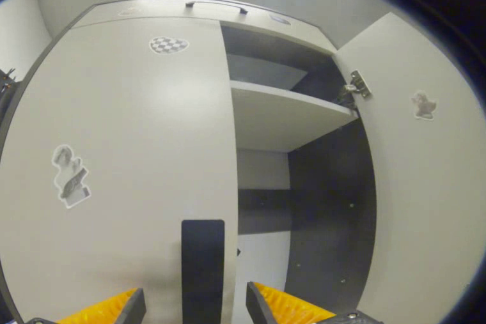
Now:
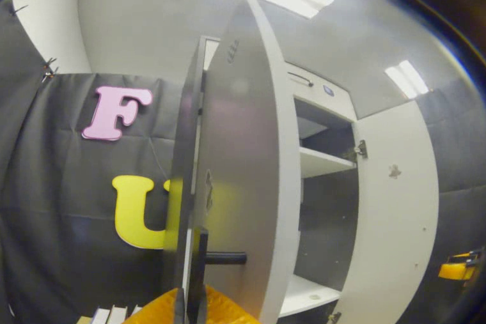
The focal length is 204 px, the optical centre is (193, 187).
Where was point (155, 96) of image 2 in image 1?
hidden
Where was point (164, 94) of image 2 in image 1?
hidden
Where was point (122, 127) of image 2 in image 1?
hidden
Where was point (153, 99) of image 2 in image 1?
hidden
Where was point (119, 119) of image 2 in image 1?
hidden
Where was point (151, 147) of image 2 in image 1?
hidden
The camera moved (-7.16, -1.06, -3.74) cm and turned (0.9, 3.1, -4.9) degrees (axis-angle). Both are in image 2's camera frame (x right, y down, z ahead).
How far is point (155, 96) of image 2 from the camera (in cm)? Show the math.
Match in image 1: hidden, so can't triangulate
Depth by eye ≈ 24.7 cm
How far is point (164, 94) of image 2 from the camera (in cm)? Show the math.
Match in image 1: hidden, so can't triangulate
Depth by eye ≈ 25.0 cm
